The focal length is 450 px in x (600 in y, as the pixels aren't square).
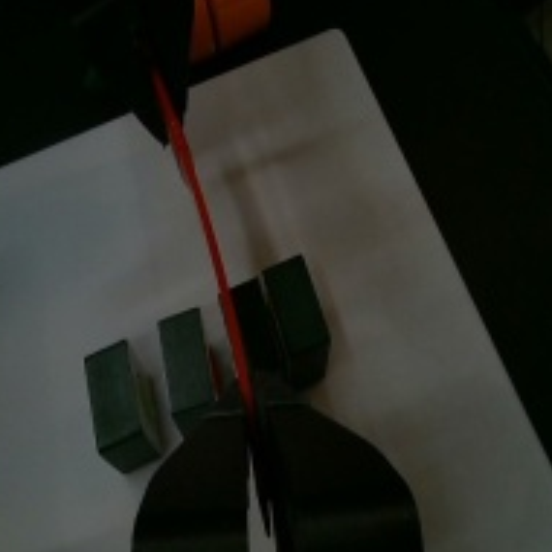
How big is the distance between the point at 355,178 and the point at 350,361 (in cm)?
7.9

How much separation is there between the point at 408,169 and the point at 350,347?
8.4 cm

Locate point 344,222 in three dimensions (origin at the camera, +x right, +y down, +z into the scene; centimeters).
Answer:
(3.4, -2.0, 23.4)

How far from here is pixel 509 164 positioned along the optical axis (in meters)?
0.24

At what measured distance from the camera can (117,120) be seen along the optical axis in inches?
10.82

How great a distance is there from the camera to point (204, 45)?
26.8cm

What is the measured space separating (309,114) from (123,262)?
123 millimetres

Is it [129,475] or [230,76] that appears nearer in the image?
[129,475]

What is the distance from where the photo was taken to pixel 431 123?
0.26m

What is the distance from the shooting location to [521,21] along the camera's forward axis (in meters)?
0.28

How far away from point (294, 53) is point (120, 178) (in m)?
0.12

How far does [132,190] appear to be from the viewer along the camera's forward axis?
25.3 cm

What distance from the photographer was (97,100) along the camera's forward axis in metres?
0.28

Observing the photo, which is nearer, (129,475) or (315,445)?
(315,445)

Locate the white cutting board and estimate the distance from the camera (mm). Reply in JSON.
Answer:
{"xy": [422, 257], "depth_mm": 223}

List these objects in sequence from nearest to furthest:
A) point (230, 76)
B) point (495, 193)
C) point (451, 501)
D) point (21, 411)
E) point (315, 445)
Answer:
point (315, 445) < point (451, 501) < point (21, 411) < point (495, 193) < point (230, 76)

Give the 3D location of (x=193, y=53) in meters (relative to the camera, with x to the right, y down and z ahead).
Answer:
(-0.050, -0.099, 0.269)

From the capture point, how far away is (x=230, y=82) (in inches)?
11.02
